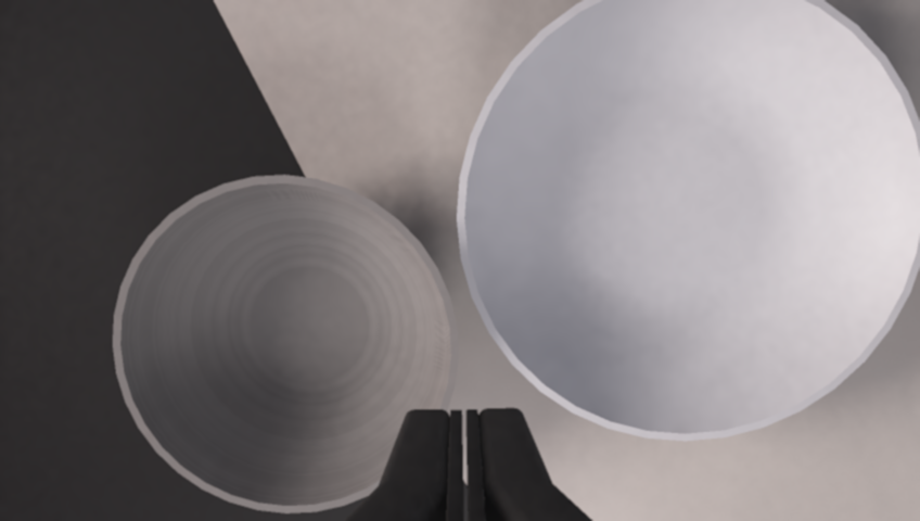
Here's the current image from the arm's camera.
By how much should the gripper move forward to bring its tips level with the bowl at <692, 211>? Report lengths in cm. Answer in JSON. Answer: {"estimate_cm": 17.2}
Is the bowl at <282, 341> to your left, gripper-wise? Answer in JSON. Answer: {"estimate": true}
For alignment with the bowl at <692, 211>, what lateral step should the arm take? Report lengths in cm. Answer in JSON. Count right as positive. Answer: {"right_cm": 9.8}
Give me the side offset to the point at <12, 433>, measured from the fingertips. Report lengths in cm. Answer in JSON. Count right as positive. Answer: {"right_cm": -20.5}
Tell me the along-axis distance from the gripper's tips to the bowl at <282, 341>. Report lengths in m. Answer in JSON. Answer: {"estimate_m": 0.173}
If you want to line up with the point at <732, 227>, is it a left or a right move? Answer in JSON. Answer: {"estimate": "right"}
